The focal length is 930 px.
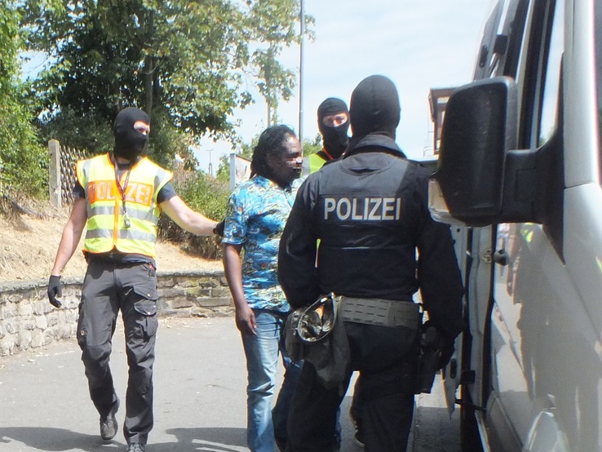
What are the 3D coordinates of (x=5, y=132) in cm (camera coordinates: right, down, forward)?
(-350, -111, 1092)

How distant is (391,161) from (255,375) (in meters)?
1.75

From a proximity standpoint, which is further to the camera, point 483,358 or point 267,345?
point 267,345

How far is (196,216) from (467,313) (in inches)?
70.6

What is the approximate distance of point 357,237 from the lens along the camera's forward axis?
3.45m

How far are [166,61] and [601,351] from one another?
20.3m

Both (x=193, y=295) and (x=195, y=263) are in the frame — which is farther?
(x=195, y=263)

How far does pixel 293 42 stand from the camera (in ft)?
78.0

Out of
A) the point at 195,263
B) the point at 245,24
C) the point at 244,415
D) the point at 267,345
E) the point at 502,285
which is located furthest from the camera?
the point at 245,24

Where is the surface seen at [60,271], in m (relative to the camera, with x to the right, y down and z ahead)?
(-1.41, 0.26, 5.37)

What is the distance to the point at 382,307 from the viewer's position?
3381mm

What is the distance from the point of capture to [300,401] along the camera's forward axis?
11.9 feet

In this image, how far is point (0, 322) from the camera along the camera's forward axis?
8427 millimetres

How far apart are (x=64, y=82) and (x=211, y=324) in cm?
1135

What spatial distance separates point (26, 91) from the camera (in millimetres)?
11321

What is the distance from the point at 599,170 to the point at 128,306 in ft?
11.9

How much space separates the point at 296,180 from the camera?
5136 mm

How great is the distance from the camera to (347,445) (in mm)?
5702

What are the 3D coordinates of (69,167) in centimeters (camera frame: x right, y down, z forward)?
(-418, -105, 1668)

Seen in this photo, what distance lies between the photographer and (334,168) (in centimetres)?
357

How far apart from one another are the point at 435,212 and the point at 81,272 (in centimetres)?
1064

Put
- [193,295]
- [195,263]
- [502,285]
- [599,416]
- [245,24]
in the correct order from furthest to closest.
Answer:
[245,24] → [195,263] → [193,295] → [502,285] → [599,416]
